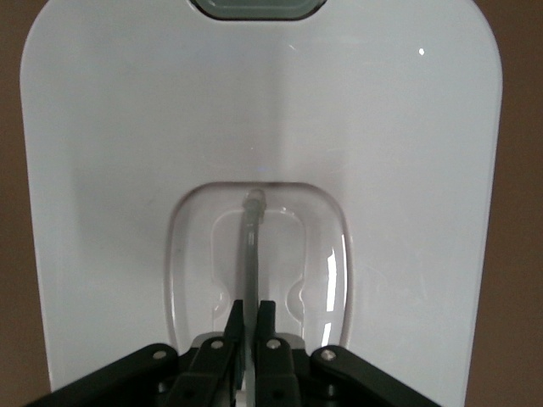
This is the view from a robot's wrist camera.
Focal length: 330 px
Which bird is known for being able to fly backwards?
The hummingbird
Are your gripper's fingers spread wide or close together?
They are close together, with a slim rod between them.
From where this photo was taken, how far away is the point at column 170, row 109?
167 mm
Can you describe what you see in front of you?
A glossy white panel with rounded corners fills most of the view against a brown surface. Near its middle is a rounded, clear-looking recess or cover, and a grey piece sits at the top edge. My black gripper reaches in from the bottom, with a slim pale rod between its fingers.
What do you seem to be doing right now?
I seem to be holding a slim pale rod over the rounded area of a white panel.
